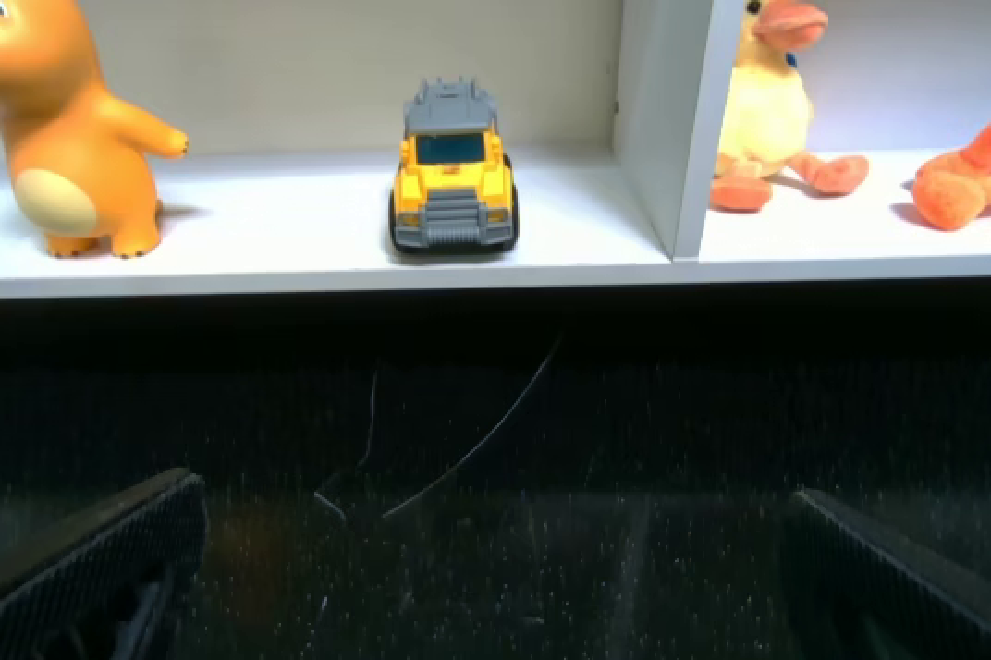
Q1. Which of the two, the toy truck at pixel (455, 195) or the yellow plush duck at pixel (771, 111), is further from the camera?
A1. yellow plush duck

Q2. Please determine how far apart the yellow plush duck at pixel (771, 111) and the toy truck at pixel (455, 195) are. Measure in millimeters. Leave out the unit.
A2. 191

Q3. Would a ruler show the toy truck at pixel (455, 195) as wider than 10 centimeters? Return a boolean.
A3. False

